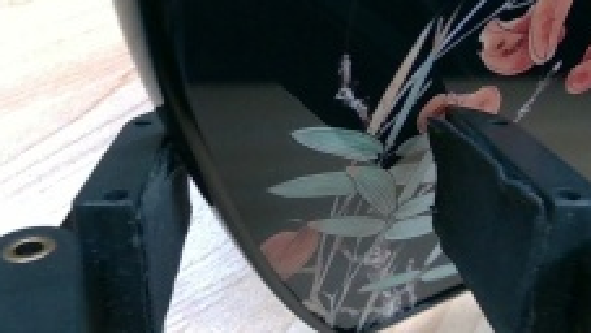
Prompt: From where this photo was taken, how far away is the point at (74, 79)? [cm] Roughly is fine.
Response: 21

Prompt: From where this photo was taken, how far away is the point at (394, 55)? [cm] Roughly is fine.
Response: 9

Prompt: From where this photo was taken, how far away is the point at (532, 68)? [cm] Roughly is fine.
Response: 11

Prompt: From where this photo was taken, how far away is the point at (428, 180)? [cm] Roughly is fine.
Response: 11

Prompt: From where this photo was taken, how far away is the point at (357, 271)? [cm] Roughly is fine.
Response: 12

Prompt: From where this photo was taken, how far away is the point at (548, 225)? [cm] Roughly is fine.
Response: 8

